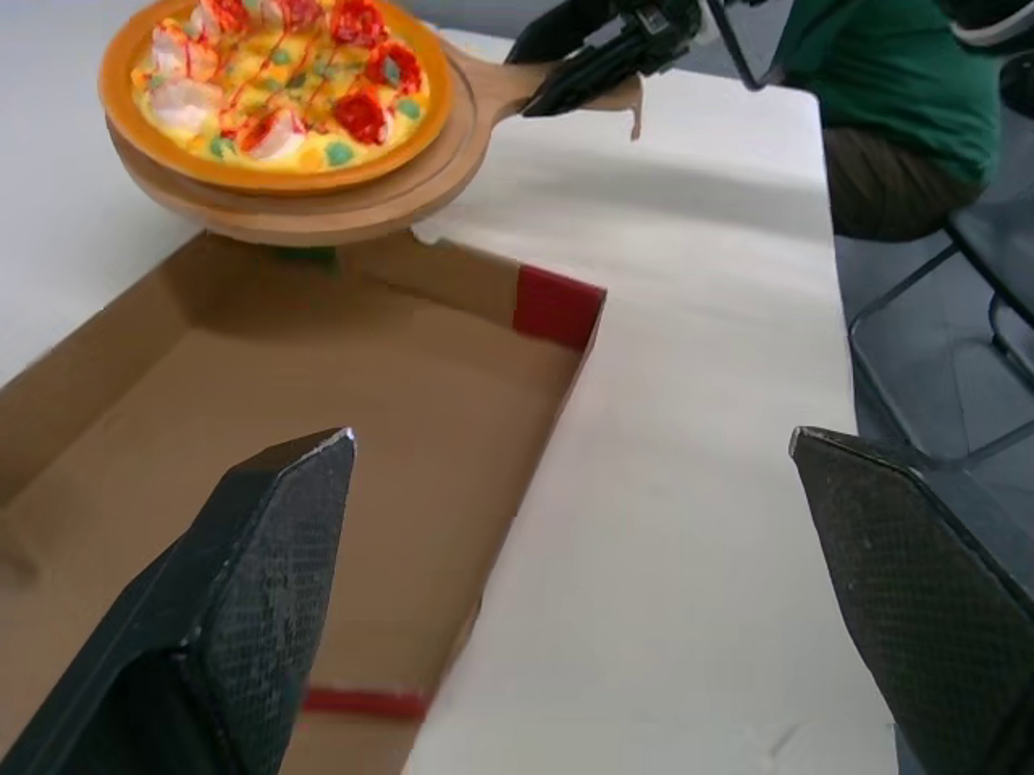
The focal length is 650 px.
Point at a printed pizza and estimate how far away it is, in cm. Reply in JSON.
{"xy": [260, 84], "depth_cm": 30.0}
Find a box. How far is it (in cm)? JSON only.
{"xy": [446, 351], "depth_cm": 34.1}
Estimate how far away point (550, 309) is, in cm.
34.6
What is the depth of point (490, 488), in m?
0.286
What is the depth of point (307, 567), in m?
0.079
